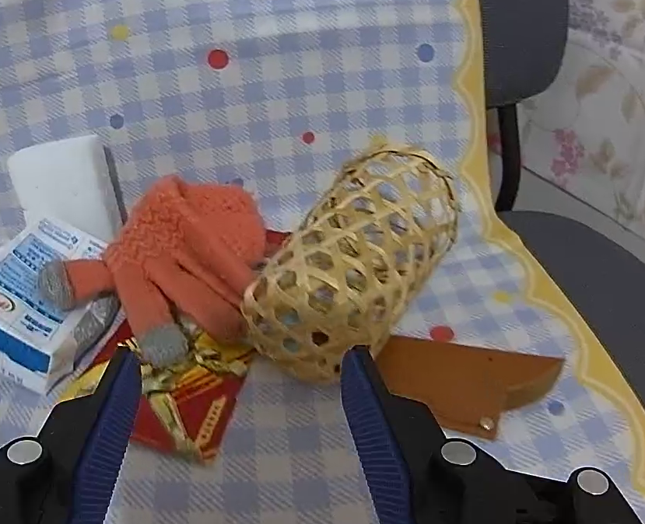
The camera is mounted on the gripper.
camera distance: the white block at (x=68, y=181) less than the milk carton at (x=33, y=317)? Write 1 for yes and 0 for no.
0
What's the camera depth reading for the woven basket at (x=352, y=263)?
215 mm
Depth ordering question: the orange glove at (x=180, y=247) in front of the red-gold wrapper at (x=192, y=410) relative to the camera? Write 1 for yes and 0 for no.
0
